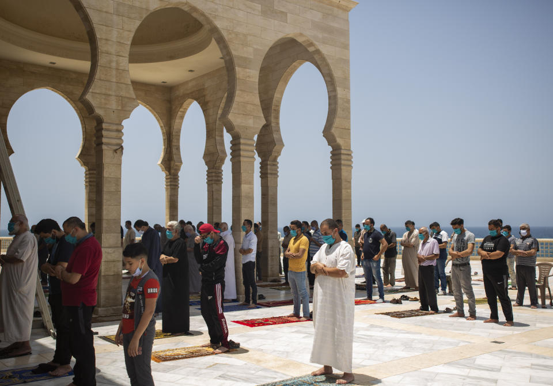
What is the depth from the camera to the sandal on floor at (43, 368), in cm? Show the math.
Edges: (31, 370), (57, 366)
Real span across the view ≈ 29.4 cm
Span in the image = sqrt((57 - 31)^2 + (370 - 366)^2) = 26 px
Focal length ≈ 510 px
Depth = focal length * real span / span in the image = 510 * 29.4 / 26 = 576.7 cm
